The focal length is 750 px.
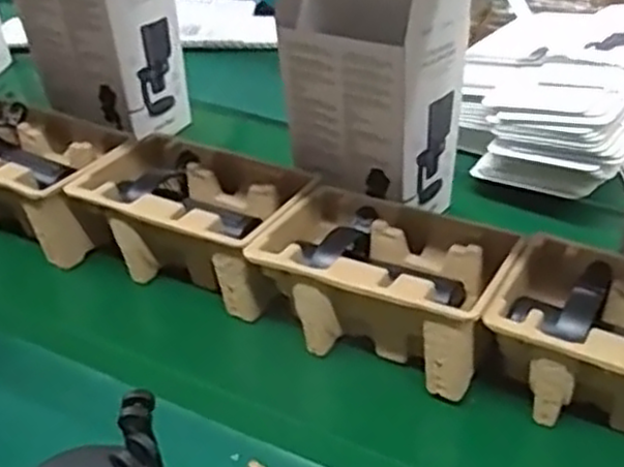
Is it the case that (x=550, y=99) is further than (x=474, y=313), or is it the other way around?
(x=550, y=99)

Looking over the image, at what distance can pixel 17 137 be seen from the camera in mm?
922

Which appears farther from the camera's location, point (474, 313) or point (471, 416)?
point (471, 416)

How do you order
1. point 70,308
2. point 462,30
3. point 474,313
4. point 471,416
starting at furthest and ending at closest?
point 70,308 → point 462,30 → point 471,416 → point 474,313

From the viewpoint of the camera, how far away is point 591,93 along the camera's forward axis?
0.909m

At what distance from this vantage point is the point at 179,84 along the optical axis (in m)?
1.116

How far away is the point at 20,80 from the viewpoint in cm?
135.7

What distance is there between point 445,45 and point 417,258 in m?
0.239

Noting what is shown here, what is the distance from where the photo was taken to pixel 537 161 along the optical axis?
0.901 meters

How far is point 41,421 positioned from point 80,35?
55.1cm

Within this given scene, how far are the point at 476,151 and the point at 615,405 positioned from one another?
447mm

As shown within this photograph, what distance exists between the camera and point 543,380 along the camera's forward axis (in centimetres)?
59.6

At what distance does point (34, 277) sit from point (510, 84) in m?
0.641

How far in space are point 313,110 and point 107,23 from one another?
33.2cm

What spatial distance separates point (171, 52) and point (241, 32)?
405 mm

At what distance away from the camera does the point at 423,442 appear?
673 mm

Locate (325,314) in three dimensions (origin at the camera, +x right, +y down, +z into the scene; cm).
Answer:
(1.3, 7.4, 68.3)

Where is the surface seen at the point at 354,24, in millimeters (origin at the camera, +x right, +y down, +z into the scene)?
(50, -235, 863)

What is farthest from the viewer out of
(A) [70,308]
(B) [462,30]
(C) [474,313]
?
(A) [70,308]

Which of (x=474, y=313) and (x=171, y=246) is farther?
(x=171, y=246)

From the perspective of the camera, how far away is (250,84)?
4.253ft

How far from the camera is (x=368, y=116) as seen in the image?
2.644 feet

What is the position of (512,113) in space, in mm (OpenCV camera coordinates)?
(253, -151, 932)
